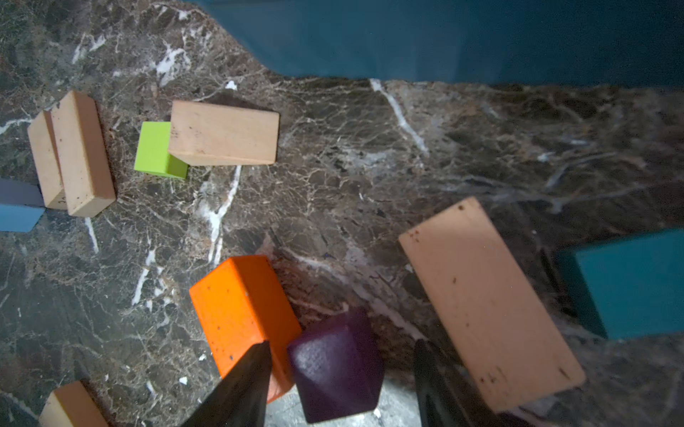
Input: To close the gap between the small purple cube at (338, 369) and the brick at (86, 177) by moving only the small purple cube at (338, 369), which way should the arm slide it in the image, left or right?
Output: left
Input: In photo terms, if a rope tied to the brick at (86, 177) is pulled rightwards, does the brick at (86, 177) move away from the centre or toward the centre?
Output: toward the centre
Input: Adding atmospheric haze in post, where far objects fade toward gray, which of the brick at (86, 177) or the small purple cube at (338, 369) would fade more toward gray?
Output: the brick
